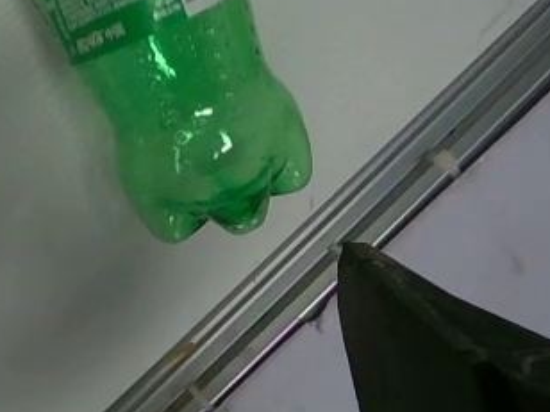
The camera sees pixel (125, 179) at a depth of 21.2 centimetres.
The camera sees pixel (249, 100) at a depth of 20.3 centimetres.
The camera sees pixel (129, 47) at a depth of 18.4 centimetres.
